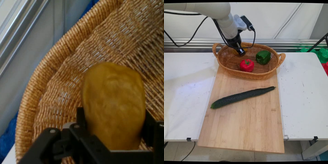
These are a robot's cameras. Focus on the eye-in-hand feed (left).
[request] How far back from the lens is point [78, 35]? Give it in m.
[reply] About 0.248 meters from the camera.
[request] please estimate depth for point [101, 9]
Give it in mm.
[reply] I'd say 245 millimeters.
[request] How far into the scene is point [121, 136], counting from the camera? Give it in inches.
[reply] The camera is 5.9 inches from point [121, 136].
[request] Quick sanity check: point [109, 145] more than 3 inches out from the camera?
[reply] yes
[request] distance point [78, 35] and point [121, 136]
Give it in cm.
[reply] The distance is about 14.1 centimeters.
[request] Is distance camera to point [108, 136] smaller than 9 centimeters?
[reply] no
